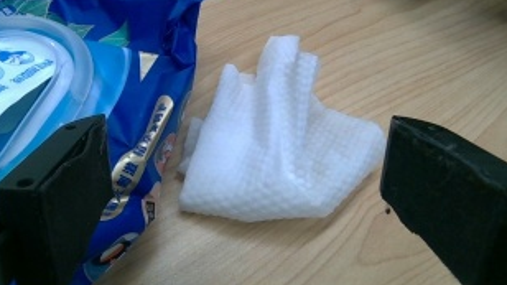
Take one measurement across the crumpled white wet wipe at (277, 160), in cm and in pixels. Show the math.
Actual size ≈ 7.9 cm
Opposite edges: (214, 97), (329, 213)
Size in pixels = sqrt((329 - 214)^2 + (213 - 97)^2) = 163 px
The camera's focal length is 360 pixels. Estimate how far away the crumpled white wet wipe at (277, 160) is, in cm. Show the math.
Depth = focal length * actual size / size in pixels = 360 * 7.9 / 163 = 17.4 cm
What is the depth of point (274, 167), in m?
0.15
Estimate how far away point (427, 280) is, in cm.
14.2
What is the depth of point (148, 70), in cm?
16.5
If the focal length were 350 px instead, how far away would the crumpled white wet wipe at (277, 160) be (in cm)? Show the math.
Depth = focal length * actual size / size in pixels = 350 * 7.9 / 163 = 17.0 cm
